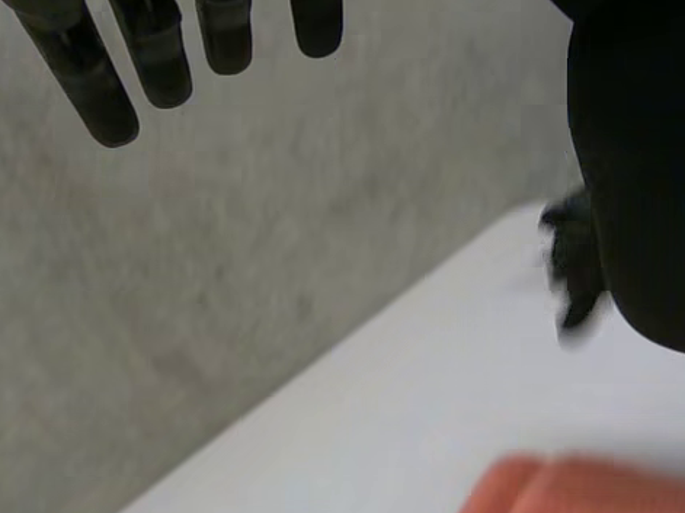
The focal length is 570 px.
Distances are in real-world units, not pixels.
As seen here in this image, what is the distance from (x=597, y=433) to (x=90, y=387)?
1.614 ft

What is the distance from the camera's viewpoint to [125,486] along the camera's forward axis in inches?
24.17

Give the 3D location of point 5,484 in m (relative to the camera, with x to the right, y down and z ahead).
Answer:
(-0.334, 0.226, 0.551)

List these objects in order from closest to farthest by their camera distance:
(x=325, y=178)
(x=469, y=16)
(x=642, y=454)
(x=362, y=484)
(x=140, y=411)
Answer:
(x=642, y=454), (x=362, y=484), (x=140, y=411), (x=325, y=178), (x=469, y=16)

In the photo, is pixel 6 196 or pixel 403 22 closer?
pixel 6 196

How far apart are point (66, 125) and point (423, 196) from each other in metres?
0.502

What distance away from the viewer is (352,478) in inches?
18.20

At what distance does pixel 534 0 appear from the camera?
1052 mm

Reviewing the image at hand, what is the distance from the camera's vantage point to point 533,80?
3.404ft

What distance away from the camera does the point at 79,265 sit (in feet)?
1.975

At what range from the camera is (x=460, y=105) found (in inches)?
36.76

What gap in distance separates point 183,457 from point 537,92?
0.851m

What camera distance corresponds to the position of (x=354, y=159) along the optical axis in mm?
809

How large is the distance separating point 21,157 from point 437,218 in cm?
57.0

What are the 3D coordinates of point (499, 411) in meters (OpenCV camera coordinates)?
(0.126, 0.125, 0.457)

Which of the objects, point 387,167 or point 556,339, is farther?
point 387,167

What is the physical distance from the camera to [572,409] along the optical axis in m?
0.420

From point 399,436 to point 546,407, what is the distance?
0.126 meters

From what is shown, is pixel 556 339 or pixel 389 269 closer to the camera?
pixel 556 339

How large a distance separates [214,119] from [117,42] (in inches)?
5.28

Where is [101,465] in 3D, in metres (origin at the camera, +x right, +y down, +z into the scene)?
(-0.259, 0.225, 0.601)

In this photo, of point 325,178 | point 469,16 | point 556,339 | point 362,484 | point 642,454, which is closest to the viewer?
point 642,454

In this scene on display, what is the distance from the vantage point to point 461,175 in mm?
925
